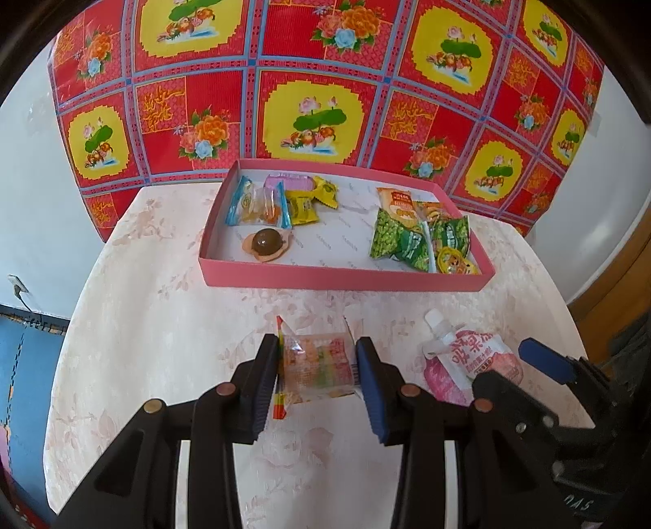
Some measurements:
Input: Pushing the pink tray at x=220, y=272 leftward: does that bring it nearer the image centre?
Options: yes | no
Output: no
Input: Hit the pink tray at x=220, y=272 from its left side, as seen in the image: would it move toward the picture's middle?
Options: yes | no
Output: yes
